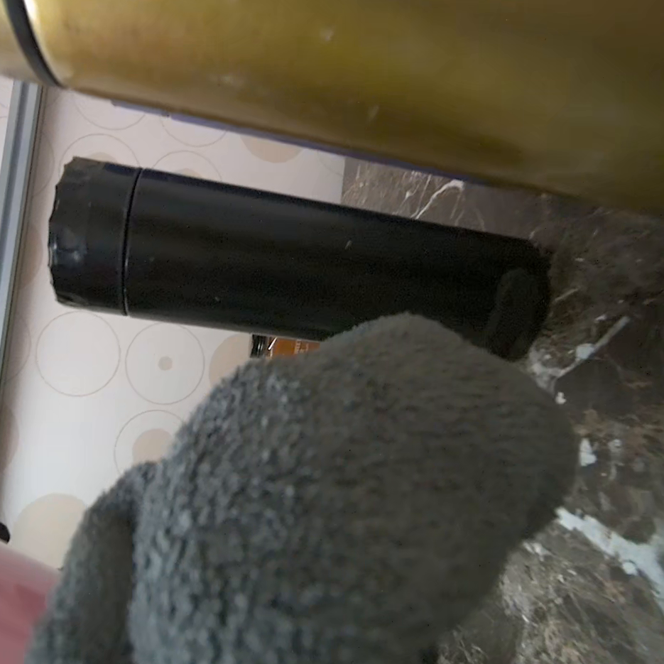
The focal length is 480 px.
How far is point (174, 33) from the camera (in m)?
0.072
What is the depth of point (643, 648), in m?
0.162
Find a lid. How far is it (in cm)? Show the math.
Pixel: (95, 187)
Endpoints: (49, 230), (125, 238)
Size in pixels = sqrt((125 - 49)**2 + (238 - 230)**2) = 76 px
Physical size ~ 2.9 cm
Distance from the camera = focal length * physical size / size in pixels = 480 * 2.9 / 76 = 18.3 cm
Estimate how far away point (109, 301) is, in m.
0.204
